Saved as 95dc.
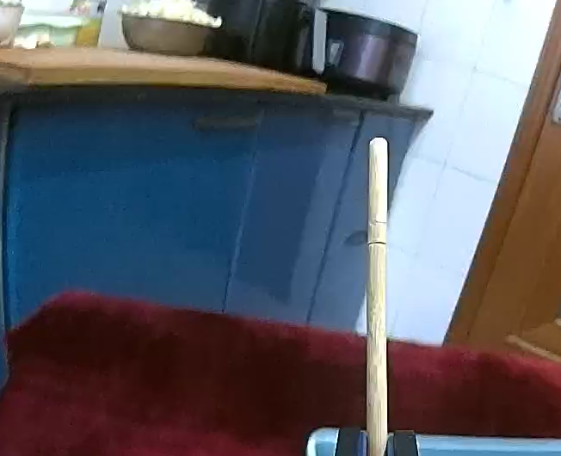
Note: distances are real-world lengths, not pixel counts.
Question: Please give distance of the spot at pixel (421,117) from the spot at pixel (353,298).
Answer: 0.58 m

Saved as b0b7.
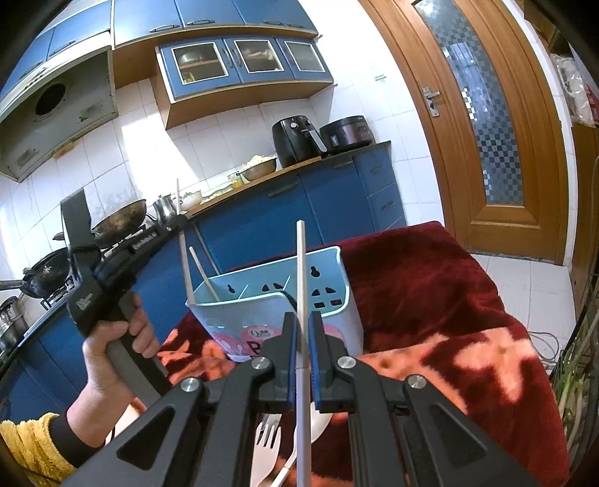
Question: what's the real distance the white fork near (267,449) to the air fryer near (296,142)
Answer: 1.24 m

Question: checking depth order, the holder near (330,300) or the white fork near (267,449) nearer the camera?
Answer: The white fork

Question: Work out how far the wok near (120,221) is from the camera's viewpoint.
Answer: 0.64 m

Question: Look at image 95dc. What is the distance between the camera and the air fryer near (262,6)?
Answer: 1.08 m

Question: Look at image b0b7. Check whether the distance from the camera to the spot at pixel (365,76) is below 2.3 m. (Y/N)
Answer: Y

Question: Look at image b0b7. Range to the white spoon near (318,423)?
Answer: 0.16 m

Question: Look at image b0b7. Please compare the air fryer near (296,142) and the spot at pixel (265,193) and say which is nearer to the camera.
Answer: The spot at pixel (265,193)

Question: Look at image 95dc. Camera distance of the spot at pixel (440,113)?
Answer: 1.49 m

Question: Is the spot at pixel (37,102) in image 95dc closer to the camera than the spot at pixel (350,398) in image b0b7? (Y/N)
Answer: N

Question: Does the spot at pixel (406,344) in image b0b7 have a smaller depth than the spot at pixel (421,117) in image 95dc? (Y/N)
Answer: Y

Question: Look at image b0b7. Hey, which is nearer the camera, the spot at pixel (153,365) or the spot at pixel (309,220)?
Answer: The spot at pixel (153,365)

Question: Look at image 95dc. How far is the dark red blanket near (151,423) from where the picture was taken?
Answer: 0.35 m

